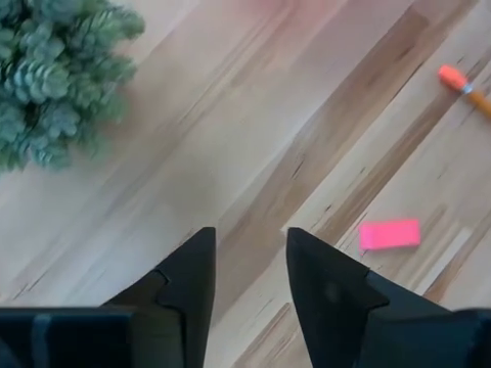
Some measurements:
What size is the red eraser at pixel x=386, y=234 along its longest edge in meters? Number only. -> 0.053
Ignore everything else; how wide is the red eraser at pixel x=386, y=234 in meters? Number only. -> 0.023
